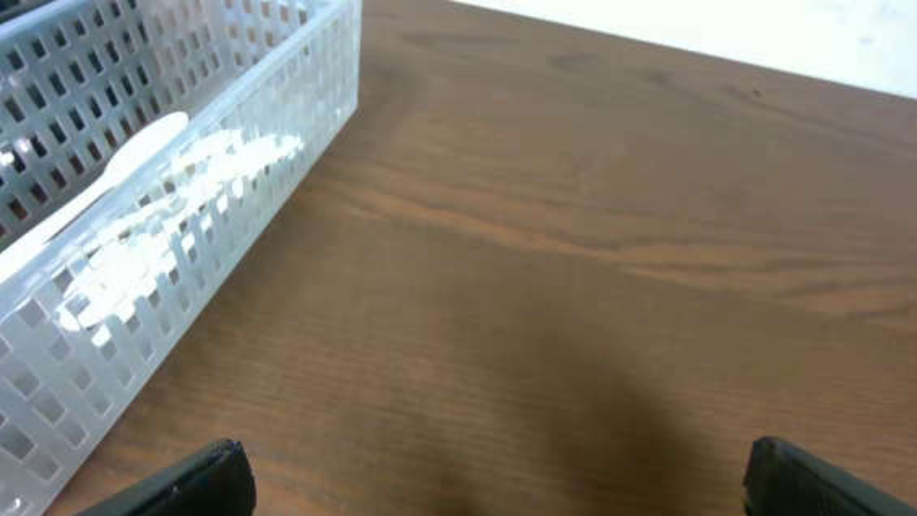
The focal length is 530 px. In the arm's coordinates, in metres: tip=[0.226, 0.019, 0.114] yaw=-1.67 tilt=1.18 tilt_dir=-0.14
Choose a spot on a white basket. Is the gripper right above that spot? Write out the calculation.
White basket: pixel (91, 65)
Going straight down, the gripper lands: below the picture
Error right in the picture ≈ -0.223 m
Error up in the picture ≈ 0.253 m
Picture right, in the arm's axes = (cos(yaw), sin(yaw)) = (cos(-1.67), sin(-1.67)) = (-0.099, -0.995)
Picture up, in the arm's axes = (-sin(yaw), cos(yaw)) = (0.995, -0.099)
Move = error right * picture right + error up * picture up = -0.223 * (-0.099, -0.995) + 0.253 * (0.995, -0.099) = (0.274, 0.197) m
New position = tip + move = (0.226, 0.019) + (0.274, 0.197) = (0.500, 0.216) m
Distance to move = sqrt(0.274^2 + 0.197^2) = 0.337 m
Lined up (within 0.02 m)? 0.337 >= 0.02, so no
